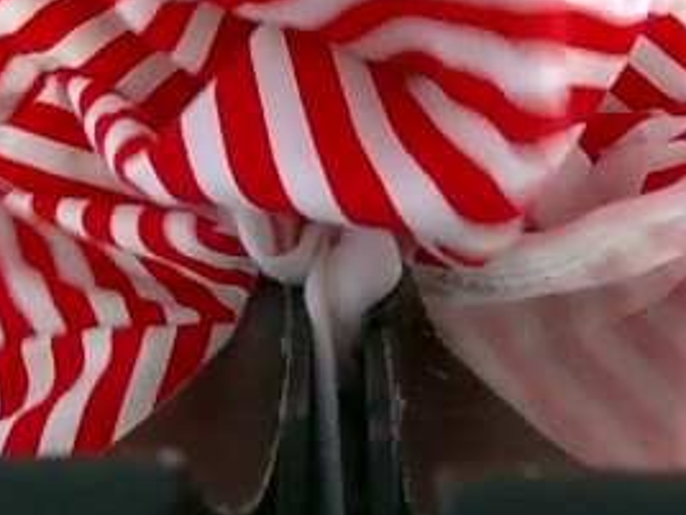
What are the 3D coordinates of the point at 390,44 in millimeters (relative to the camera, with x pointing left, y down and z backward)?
(-6, -27, -124)

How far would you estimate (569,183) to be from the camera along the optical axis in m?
0.141

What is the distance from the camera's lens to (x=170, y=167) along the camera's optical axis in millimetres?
129

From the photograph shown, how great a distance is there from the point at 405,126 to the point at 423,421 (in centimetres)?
4.6

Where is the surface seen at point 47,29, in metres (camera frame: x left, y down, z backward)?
(0.042, -0.033, -0.141)

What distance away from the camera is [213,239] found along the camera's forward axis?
0.452 feet

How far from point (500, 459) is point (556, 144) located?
55mm

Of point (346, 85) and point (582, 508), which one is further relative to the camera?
point (346, 85)

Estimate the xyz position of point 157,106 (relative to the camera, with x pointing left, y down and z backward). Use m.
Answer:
(0.026, -0.021, -0.139)

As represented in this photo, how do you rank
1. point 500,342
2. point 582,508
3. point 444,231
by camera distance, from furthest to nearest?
point 500,342 → point 444,231 → point 582,508

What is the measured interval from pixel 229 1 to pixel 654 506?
103 mm

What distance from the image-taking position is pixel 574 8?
0.389 ft

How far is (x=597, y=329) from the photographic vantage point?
14.6cm

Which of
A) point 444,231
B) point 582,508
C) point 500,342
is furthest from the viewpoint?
point 500,342

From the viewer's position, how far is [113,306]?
15.3 cm

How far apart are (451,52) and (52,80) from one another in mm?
60

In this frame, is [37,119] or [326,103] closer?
[326,103]

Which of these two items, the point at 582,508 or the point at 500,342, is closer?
the point at 582,508

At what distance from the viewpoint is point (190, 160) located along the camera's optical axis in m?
0.127

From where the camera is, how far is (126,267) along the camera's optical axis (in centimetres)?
15.0

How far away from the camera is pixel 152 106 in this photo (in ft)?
0.456

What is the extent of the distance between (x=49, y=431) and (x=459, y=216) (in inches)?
2.82

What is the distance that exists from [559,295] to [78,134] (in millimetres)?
73
